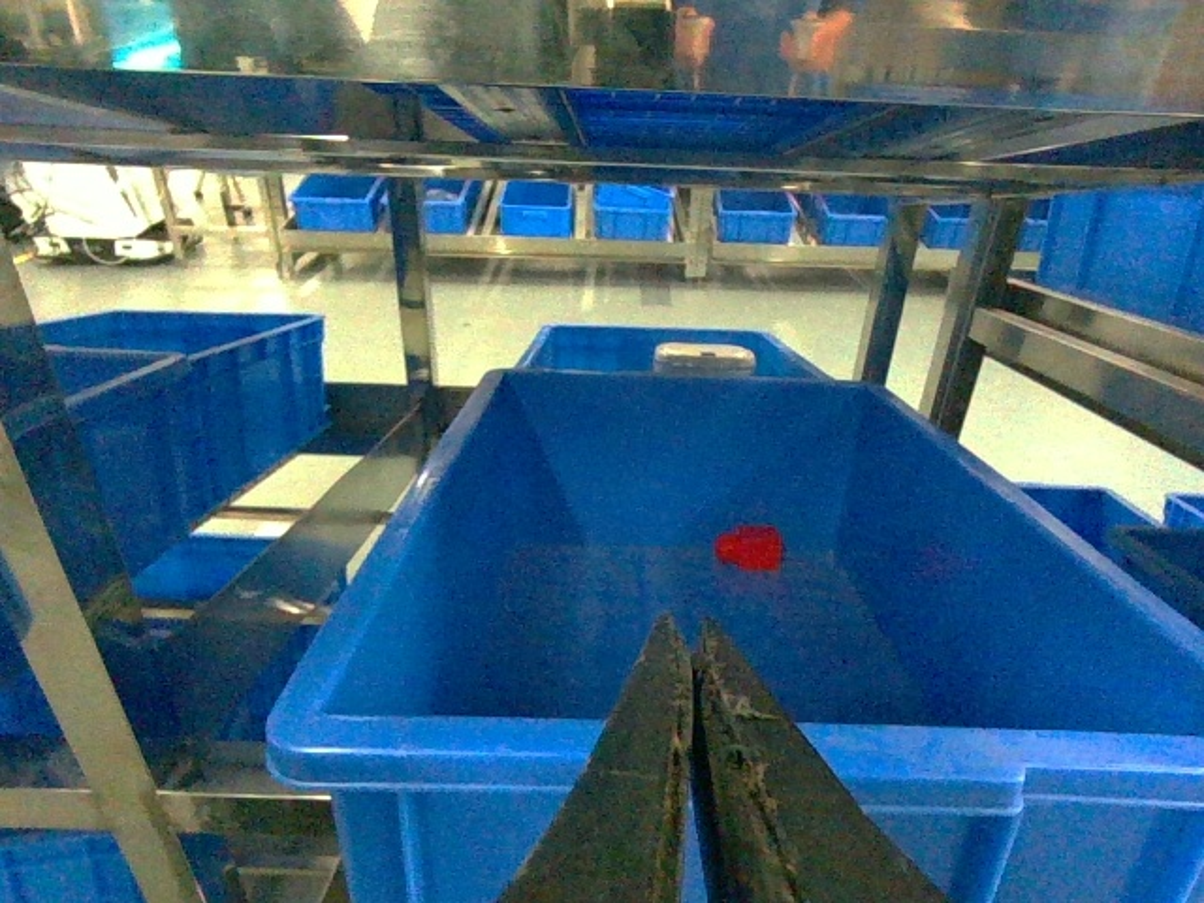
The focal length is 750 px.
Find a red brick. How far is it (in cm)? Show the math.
Position in the image: (751, 546)
Edge pixels: (715, 548), (783, 548)
Size in pixels = 783 - 715 = 68 px
Physical size ~ 6.3 cm
Distance = focal length * physical size / size in pixels = 750 * 6.3 / 68 = 69.5 cm
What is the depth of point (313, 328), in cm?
104.5
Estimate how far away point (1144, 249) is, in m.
0.907
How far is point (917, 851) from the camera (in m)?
0.249
